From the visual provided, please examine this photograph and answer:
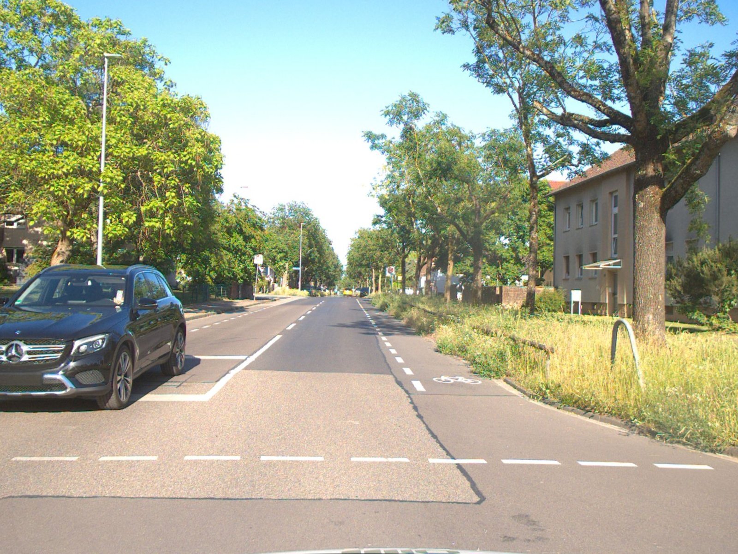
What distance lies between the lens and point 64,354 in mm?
8411

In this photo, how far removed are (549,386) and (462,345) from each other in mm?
6422

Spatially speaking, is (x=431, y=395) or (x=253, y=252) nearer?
(x=431, y=395)

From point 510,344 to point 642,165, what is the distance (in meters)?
3.72

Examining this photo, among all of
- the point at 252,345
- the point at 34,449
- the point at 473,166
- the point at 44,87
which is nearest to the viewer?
the point at 34,449

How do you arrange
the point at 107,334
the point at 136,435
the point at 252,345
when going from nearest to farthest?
the point at 136,435
the point at 107,334
the point at 252,345

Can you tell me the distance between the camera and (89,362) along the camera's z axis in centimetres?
826

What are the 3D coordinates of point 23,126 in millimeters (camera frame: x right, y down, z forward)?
(-11194, -4636, 23983)

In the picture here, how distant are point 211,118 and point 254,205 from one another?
100ft

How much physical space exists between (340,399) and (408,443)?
2.61 meters

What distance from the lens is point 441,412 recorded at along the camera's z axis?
860 centimetres

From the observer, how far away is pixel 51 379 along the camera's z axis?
833 centimetres

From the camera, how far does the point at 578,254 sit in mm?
43230

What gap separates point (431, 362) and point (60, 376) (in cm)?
753

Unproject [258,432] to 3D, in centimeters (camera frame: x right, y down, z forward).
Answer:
(-107, 144, 720)

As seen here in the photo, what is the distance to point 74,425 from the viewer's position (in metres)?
7.31

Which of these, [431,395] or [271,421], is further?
[431,395]

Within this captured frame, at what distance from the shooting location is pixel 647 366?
8822 millimetres

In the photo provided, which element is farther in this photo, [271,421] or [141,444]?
[271,421]

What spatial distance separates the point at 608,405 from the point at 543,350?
7.25ft

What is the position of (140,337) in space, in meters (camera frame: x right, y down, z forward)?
(-2.82, 0.72, 9.17)

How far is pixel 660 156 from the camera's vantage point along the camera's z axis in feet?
41.5

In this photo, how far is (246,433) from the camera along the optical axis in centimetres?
711
